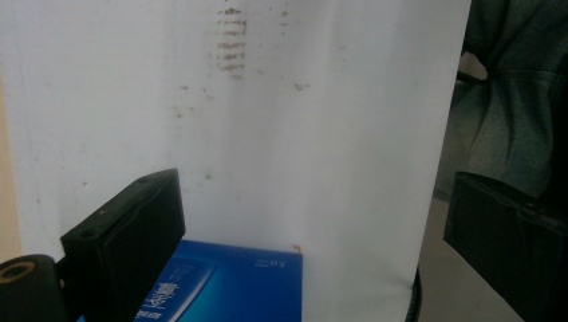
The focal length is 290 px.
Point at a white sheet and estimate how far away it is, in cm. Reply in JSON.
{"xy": [322, 134], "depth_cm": 32.1}
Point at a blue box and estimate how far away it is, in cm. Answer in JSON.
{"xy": [235, 282], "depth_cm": 28.6}
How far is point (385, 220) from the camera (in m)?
0.34
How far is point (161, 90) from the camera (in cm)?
32.1
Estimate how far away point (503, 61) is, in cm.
43.6
